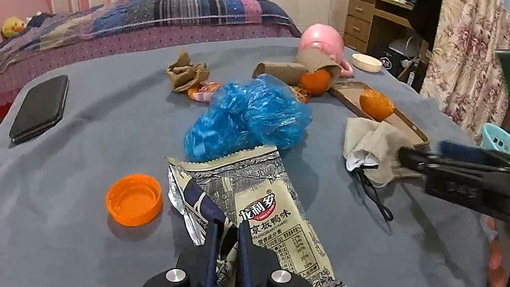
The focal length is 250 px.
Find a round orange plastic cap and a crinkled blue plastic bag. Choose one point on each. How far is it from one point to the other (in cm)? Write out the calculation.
Round orange plastic cap: pixel (134, 199), depth ≈ 16.7 cm
Crinkled blue plastic bag: pixel (247, 118), depth ≈ 17.5 cm
Offset across the image ≈ 9.9 cm
Depth offset = 17.5 − 16.7 = 0.8 cm
Total distance = √(offset across the image² + depth offset²) = √(9.9² + 0.8²) = 9.9 cm
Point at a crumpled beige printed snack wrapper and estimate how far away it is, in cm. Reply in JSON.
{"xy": [267, 218], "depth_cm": 12.0}
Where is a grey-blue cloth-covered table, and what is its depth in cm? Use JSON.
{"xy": [28, 234], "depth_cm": 13.7}
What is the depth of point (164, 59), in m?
0.364
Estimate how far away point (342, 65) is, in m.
0.369
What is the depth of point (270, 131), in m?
0.174
